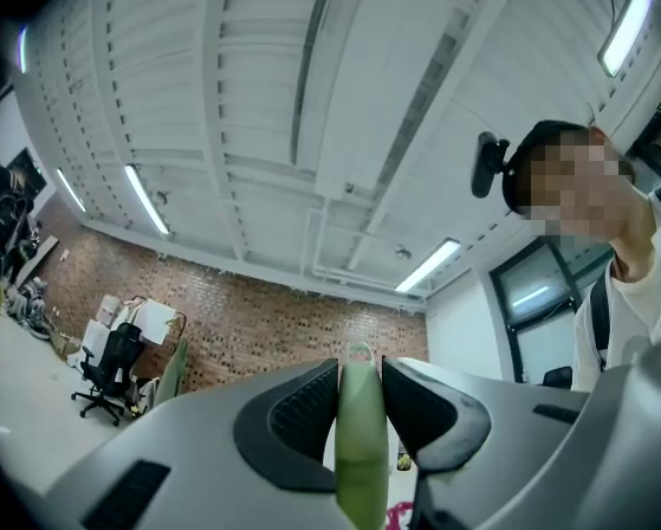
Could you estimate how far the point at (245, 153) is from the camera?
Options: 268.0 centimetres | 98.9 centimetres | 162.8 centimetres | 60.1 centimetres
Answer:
162.8 centimetres
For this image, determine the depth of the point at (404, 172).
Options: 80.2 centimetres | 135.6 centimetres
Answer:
135.6 centimetres
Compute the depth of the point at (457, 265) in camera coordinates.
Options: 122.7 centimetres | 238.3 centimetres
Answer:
238.3 centimetres
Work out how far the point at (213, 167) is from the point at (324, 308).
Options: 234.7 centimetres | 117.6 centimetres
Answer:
234.7 centimetres
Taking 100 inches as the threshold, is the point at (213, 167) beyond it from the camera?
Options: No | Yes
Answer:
No
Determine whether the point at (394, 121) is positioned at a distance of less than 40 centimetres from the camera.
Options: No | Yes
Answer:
No
